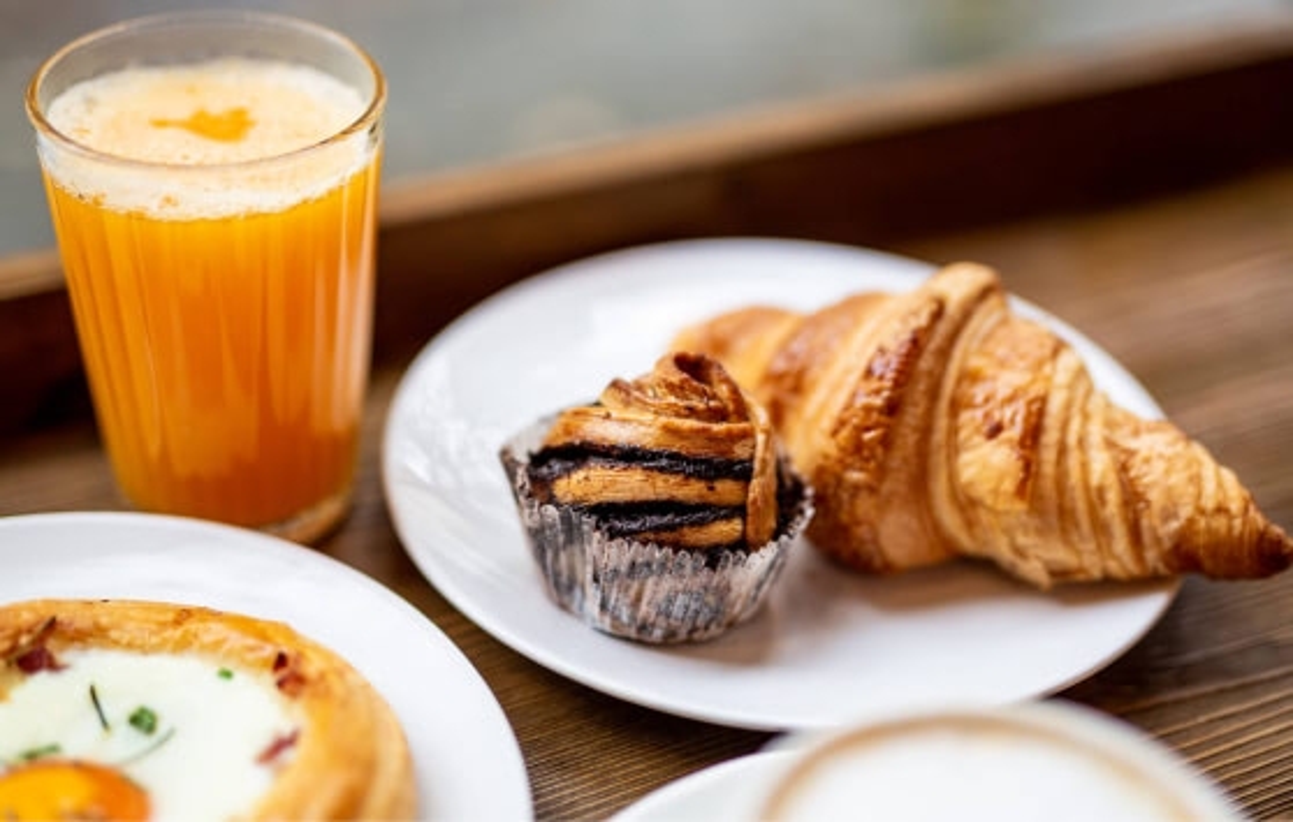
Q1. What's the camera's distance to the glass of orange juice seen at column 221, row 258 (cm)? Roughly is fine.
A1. 57 cm.

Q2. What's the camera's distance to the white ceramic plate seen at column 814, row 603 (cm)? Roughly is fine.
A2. 60 cm.

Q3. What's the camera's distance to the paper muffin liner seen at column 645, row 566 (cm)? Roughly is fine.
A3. 57 cm.

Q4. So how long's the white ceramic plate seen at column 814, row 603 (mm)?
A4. 178 mm.

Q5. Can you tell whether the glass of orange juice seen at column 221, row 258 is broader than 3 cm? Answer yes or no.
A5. Yes.

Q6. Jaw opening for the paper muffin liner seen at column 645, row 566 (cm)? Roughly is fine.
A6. 6 cm.

